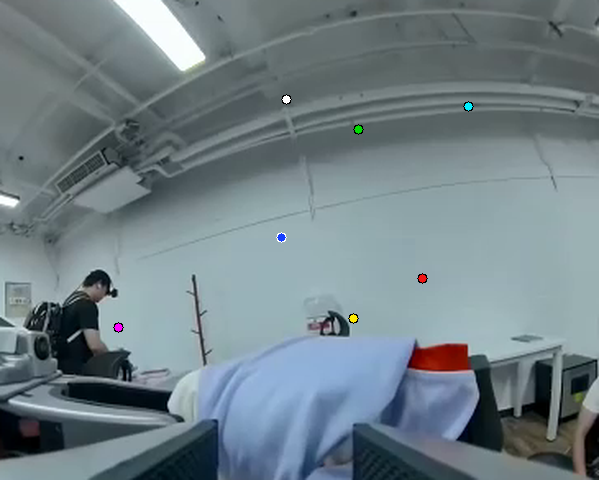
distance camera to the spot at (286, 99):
2.49 m.
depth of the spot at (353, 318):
1.97 m.
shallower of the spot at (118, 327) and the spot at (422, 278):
The spot at (422, 278).
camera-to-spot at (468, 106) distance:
1.84 m.
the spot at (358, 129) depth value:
2.39 m.
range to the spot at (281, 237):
2.27 m.
